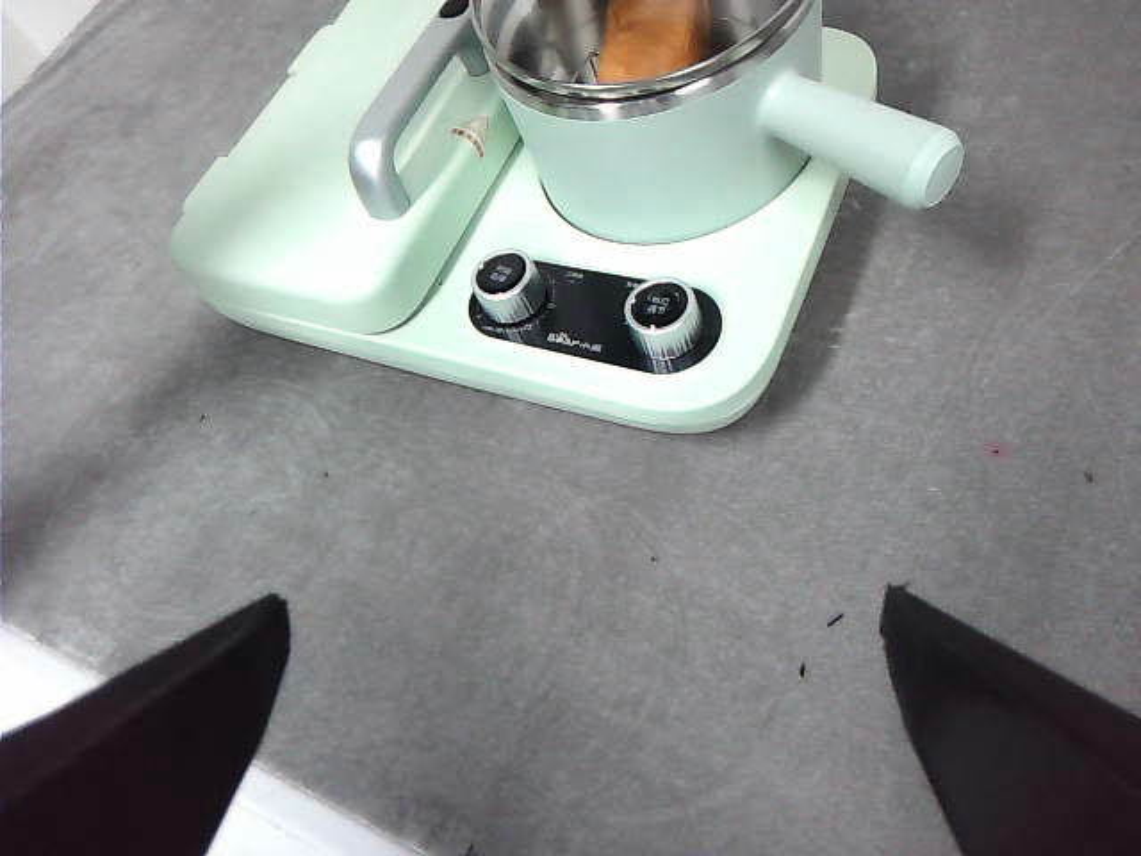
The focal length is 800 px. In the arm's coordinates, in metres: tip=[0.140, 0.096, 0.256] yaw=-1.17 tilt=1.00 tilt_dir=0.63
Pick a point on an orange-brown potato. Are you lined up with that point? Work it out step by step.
Orange-brown potato: pixel (655, 36)
Where the gripper would land, going straight down: (785, 833)
Gap right in the image ≈ -0.001 m
Gap up in the image ≈ 0.306 m
Image right, in the arm's axes = (cos(yaw), sin(yaw)) = (cos(-1.17), sin(-1.17)) = (0.390, -0.921)
Image up, in the arm's axes = (-sin(yaw), cos(yaw)) = (0.921, 0.390)
Move = gap right × image right + gap up × image up = -0.001 × (0.390, -0.921) + 0.306 × (0.921, 0.390) = (0.281, 0.120) m
Goal = tip + move = (0.140, 0.096) + (0.281, 0.120) = (0.421, 0.216) m
Length of the move = √(0.281² + 0.120²) = 0.306 m
Lined up (within 0.02 m)? 0.306 ≥ 0.02, so no
